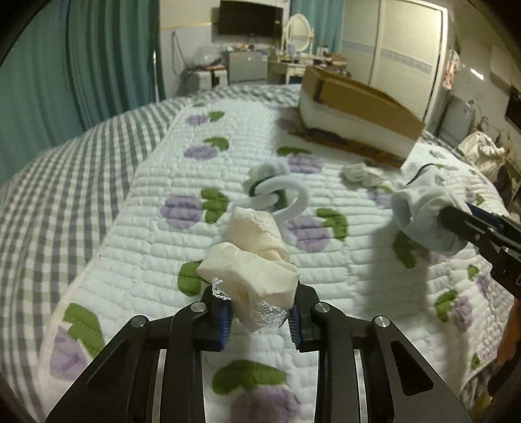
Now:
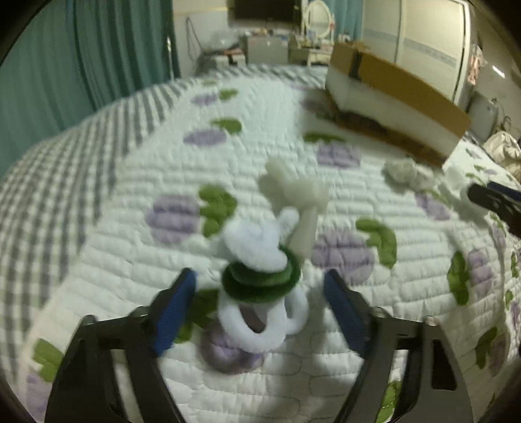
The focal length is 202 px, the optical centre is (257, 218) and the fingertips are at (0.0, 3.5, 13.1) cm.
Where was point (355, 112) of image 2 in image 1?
[319, 128]
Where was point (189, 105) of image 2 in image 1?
[183, 124]
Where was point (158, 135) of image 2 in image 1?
[160, 149]
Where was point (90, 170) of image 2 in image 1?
[103, 176]
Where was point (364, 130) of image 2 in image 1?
[327, 142]
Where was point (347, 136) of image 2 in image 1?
[312, 148]
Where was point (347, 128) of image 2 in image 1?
[313, 141]
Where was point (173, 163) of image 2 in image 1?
[178, 172]
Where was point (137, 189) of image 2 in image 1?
[150, 191]
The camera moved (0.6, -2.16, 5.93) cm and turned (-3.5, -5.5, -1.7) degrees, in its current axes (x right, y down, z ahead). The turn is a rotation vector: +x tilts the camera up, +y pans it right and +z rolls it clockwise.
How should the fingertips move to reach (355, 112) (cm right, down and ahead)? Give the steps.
Match in image 1: (319, 128)
Lens distortion: too large to triangulate
Depth by eye: about 20.3 cm
Right of the camera: about 12.1 cm
Down from the camera: about -13.2 cm
From the fingertips = (right, down, depth) - fingertips = (12.1, -13.2, 20.3) - (0.0, 3.5, 13.1) = (12.1, -16.7, 7.2) cm
If I closed now, would that point be between the fingertips? no
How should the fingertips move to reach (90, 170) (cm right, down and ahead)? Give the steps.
Match in image 1: (103, 176)
Lens distortion: too large to triangulate
Depth by eye: about 16.9 cm
Right of the camera: about -19.5 cm
Down from the camera: about -5.6 cm
From the fingertips = (right, down, depth) - fingertips = (-19.5, -5.6, 16.9) - (0.0, 3.5, 13.1) = (-19.5, -9.1, 3.8) cm
If I closed now, would that point be between the fingertips? no
